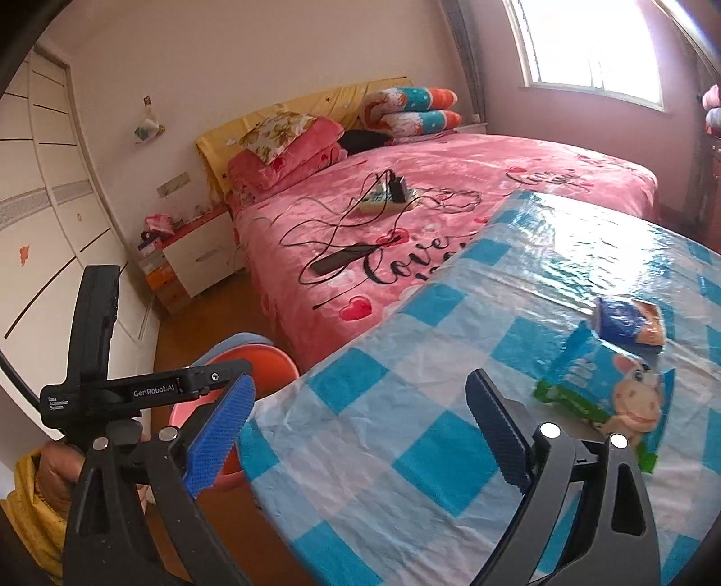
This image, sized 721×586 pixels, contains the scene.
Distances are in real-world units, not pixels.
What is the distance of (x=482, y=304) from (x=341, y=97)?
2.273 m

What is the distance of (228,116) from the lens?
151.9cm

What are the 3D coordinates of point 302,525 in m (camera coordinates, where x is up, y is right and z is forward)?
(-0.144, -0.039, 0.130)

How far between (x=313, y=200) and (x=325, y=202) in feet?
0.300

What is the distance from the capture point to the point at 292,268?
627mm

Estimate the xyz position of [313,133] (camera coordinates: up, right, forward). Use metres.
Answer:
(0.969, -0.292, 1.405)

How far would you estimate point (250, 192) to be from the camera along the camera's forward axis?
4.827 feet

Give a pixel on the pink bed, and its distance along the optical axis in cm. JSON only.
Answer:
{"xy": [450, 216], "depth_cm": 63.6}

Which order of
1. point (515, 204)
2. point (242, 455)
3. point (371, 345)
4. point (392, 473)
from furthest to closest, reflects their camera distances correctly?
point (515, 204), point (371, 345), point (242, 455), point (392, 473)

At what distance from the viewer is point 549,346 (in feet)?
0.611

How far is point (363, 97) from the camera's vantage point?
5.930ft

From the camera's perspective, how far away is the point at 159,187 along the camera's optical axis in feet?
4.909

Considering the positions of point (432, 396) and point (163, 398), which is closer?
point (163, 398)

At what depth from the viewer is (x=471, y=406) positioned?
0.340ft

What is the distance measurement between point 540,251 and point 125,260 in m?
2.251

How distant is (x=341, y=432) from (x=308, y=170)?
1601 millimetres

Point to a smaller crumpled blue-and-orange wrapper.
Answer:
[628, 321]

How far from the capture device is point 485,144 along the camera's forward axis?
4.248 feet

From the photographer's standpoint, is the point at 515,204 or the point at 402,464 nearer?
the point at 402,464

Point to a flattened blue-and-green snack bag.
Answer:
(608, 387)
